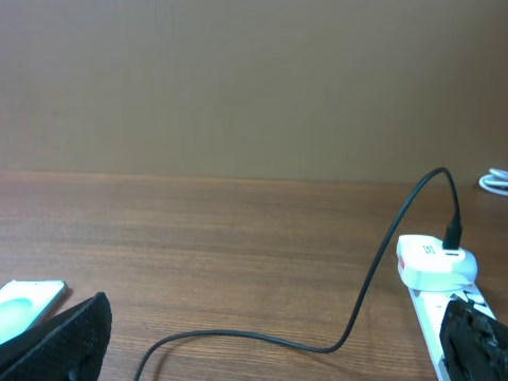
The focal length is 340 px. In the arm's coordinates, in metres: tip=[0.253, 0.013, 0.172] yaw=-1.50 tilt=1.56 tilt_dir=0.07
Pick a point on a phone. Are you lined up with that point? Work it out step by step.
Phone: at (20, 303)
Going straight down, the gripper lands: below the picture
Offset right in the picture: about -0.259 m
Offset up in the picture: about 0.190 m
Picture right, in the arm's axes = (cos(yaw), sin(yaw)) = (cos(-1.50), sin(-1.50)) = (0.071, -0.997)
Picture up, in the arm's axes = (-sin(yaw), cos(yaw)) = (0.997, 0.071)
Move = offset right * picture right + offset up * picture up = -0.259 * (0.071, -0.997) + 0.190 * (0.997, 0.071) = (0.171, 0.272) m
Goal = tip + move = (0.253, 0.013) + (0.171, 0.272) = (0.424, 0.285) m
Distance to move = sqrt(0.171^2 + 0.272^2) = 0.321 m
Lined up (within 0.02 m)? 0.321 >= 0.02, so no
